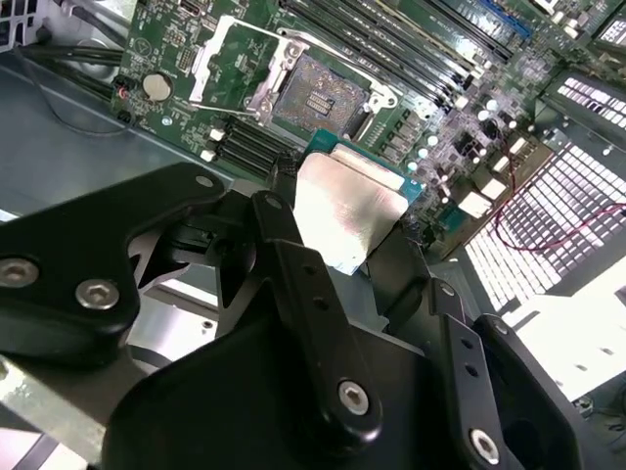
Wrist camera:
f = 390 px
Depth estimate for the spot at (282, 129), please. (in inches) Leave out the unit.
12.3
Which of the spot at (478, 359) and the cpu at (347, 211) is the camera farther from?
cpu at (347, 211)
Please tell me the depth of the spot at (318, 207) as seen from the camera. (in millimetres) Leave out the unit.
147
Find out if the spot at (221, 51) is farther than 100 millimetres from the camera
Yes.
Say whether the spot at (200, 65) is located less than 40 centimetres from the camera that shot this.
Yes.
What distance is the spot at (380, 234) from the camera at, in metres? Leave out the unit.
0.154
